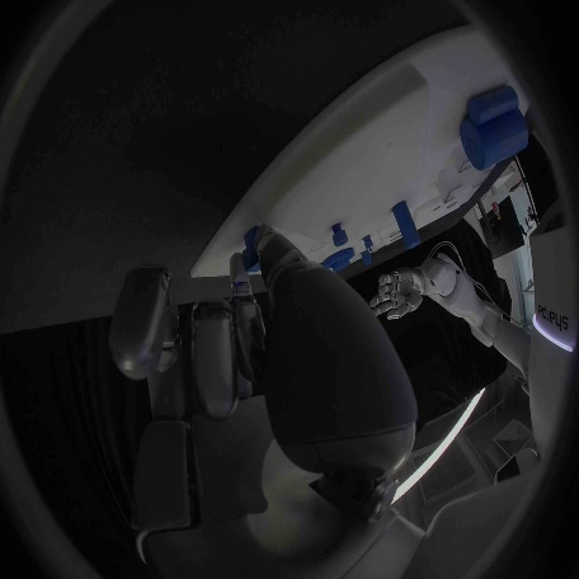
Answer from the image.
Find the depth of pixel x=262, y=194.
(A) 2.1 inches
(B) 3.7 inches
B
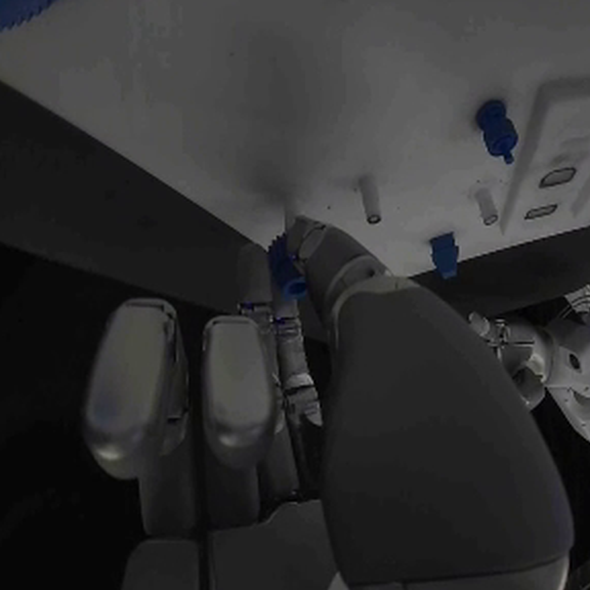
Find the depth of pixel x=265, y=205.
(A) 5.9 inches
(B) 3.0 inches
A
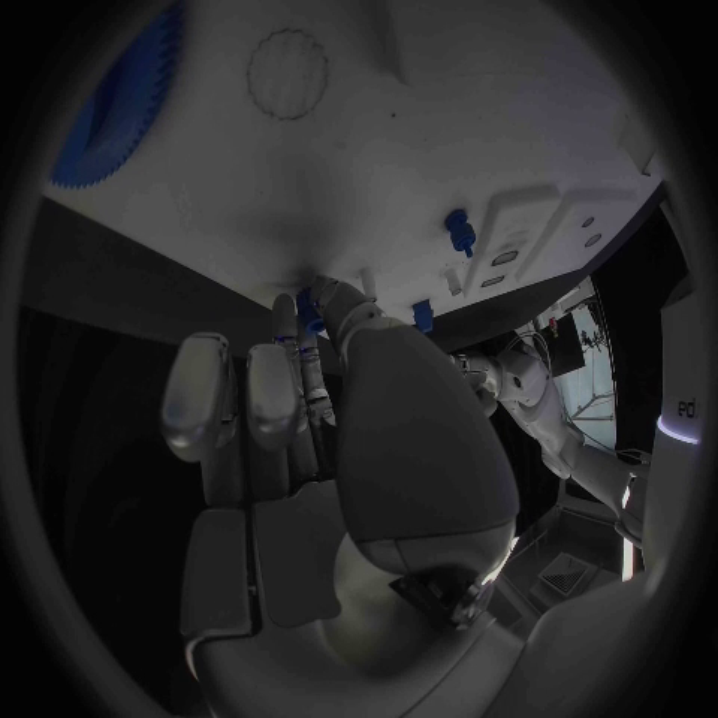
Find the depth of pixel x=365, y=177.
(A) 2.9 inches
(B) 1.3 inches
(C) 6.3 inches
A
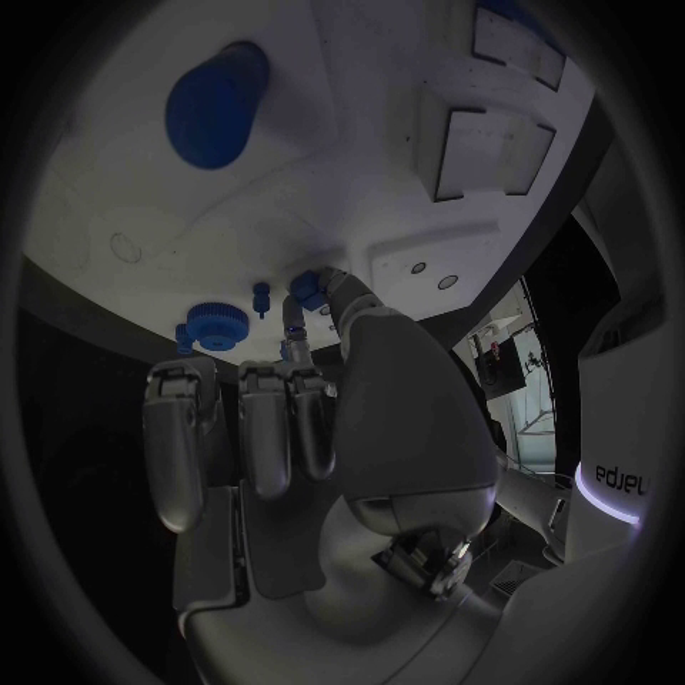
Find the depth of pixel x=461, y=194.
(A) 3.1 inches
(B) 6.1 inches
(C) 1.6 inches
A
